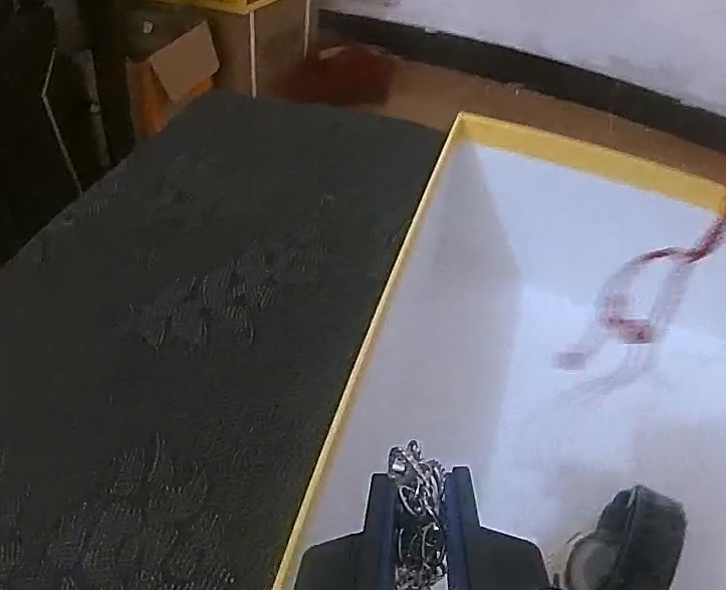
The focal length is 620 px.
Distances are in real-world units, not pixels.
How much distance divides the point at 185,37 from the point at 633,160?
38.30 inches

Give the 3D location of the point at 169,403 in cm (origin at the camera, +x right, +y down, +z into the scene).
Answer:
(-9.9, 5.4, 30.0)

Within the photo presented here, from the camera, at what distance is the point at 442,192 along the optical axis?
29.0cm

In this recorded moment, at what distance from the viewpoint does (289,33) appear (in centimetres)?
132.2

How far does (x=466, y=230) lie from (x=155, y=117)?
86.9cm

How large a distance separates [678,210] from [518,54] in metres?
1.365

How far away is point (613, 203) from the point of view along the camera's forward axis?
0.309 m

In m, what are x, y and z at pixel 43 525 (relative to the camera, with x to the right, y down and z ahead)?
(-0.152, 0.104, 0.247)

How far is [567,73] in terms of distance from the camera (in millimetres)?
1488

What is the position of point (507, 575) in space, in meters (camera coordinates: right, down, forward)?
(0.022, 0.043, 0.086)

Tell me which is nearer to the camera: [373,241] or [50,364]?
[50,364]

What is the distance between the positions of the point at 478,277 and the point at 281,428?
15.3cm

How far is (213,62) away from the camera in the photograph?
1110mm

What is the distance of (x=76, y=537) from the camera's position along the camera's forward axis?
0.245m

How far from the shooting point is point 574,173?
0.306m

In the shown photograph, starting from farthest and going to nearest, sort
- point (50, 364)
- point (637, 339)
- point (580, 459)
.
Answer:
1. point (637, 339)
2. point (50, 364)
3. point (580, 459)

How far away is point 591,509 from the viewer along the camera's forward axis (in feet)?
0.879

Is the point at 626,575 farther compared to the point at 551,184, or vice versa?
the point at 551,184

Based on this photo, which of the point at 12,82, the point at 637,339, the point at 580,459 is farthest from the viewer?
the point at 12,82

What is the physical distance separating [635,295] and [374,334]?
0.701 feet

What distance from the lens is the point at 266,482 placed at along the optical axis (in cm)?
27.3

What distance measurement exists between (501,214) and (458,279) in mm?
51

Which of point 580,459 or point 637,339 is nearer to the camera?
point 580,459
